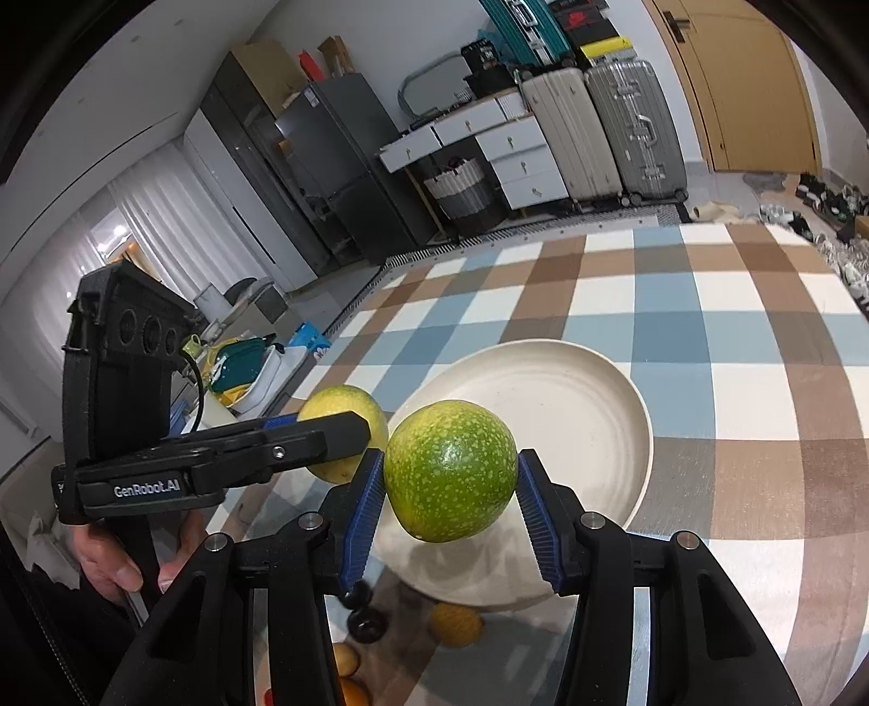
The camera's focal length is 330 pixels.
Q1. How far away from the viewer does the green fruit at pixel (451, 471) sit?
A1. around 98 mm

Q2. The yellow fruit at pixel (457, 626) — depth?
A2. around 135 mm

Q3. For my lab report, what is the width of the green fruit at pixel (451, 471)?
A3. around 45 mm

